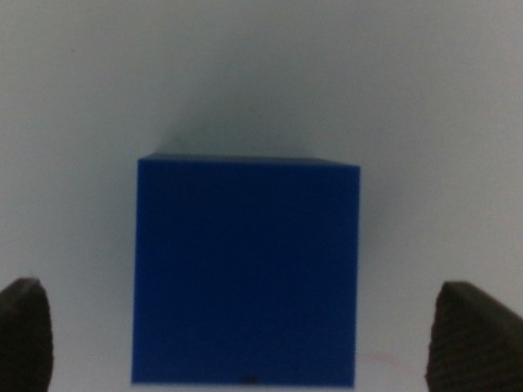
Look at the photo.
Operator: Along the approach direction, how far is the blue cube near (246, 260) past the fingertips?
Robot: 2.1 centimetres
